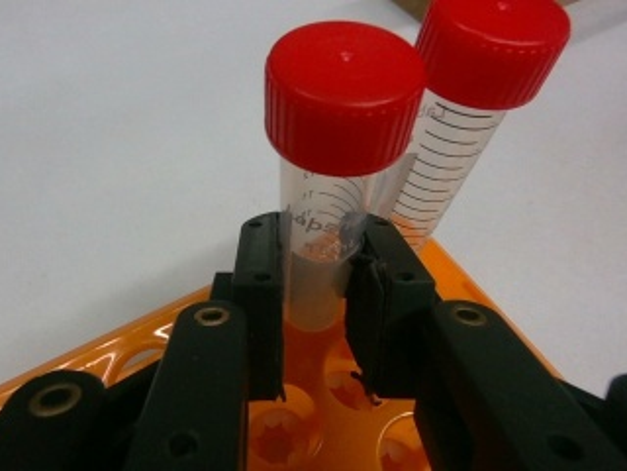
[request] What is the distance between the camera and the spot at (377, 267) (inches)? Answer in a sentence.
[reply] The distance between the lens and the spot at (377, 267) is 3.2 inches.
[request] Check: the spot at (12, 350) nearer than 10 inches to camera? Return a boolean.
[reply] true
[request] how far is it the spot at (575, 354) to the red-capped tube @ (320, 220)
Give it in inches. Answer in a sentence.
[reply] The segment joining the spot at (575, 354) and the red-capped tube @ (320, 220) has a length of 5.8 inches.
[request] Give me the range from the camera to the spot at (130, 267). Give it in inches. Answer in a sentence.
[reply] The spot at (130, 267) sits 6.4 inches from the camera.
